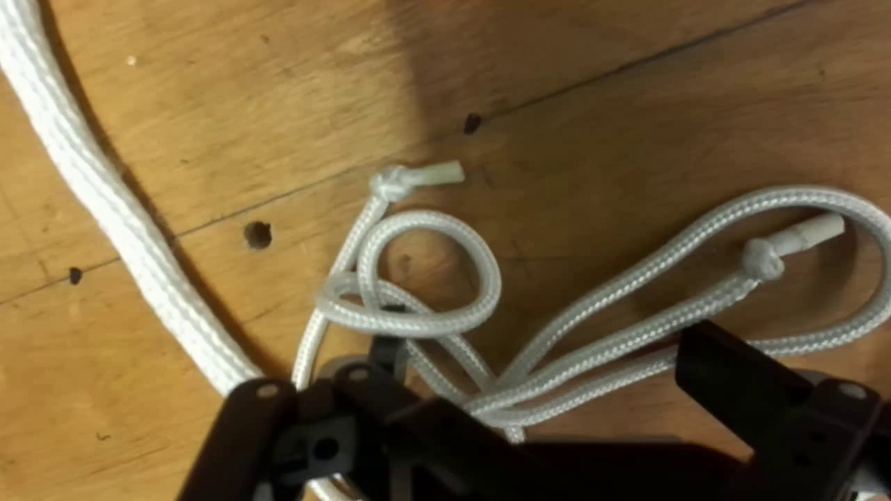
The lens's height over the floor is 0.156 m.
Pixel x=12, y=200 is 0.000 m above the floor.
